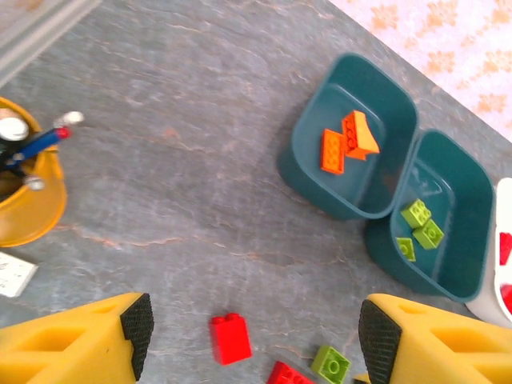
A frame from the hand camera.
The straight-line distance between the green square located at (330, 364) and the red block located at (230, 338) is 5 inches.
